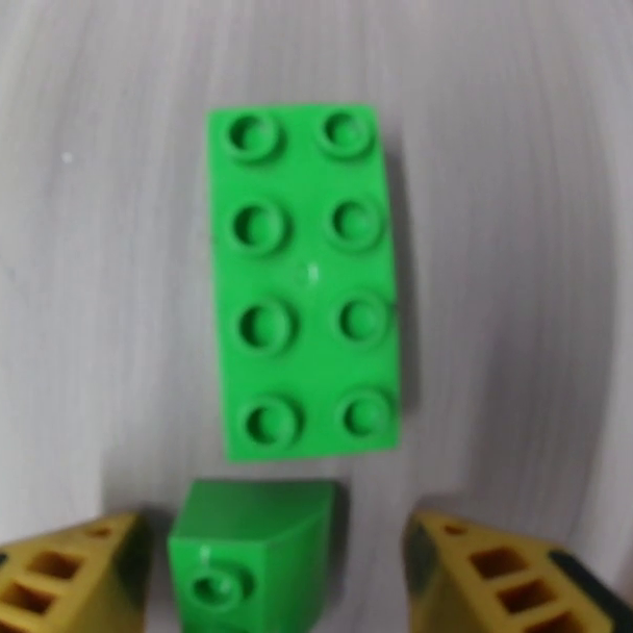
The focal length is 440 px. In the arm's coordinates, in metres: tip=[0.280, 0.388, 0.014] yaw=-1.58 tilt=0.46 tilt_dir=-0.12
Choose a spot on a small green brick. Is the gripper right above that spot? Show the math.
Small green brick: pixel (249, 558)
Where the gripper would land: (292, 536)
Offset right in the picture ≈ -0.009 m
Offset up in the picture ≈ 0.011 m (measured parallel to the ground, though from here the point appears below the landing spot)
Picture right, in the arm's axes = (cos(yaw), sin(yaw)) = (cos(-1.58), sin(-1.58)) = (-0.009, -1.000)
Picture up, in the arm's axes = (-sin(yaw), cos(yaw)) = (1.000, -0.009)
Move = offset right * picture right + offset up * picture up = -0.009 * (-0.009, -1.000) + 0.011 * (1.000, -0.009) = (0.011, 0.009) m
Goal = tip + move = (0.280, 0.388) + (0.011, 0.009) = (0.291, 0.397) m
Length of the move = sqrt(0.011^2 + 0.009^2) = 0.014 m
Lined up (within 0.02 m)? 0.014 < 0.02, so yes
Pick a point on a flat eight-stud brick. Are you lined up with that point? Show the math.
Flat eight-stud brick: pixel (306, 282)
Where the gripper would land: (292, 536)
Offset right in the picture ≈ 0.001 m
Offset up in the picture ≈ 0.055 m
Picture right, in the arm's axes = (cos(yaw), sin(yaw)) = (cos(-1.58), sin(-1.58)) = (-0.009, -1.000)
Picture up, in the arm's axes = (-sin(yaw), cos(yaw)) = (1.000, -0.009)
Move = offset right * picture right + offset up * picture up = 0.001 * (-0.009, -1.000) + 0.055 * (1.000, -0.009) = (0.055, -0.001) m
Goal = tip + move = (0.280, 0.388) + (0.055, -0.001) = (0.335, 0.387) m
Length of the move = sqrt(0.055^2 + (-0.001)^2) = 0.055 m
Lined up (within 0.02 m)? 0.055 >= 0.02, so no
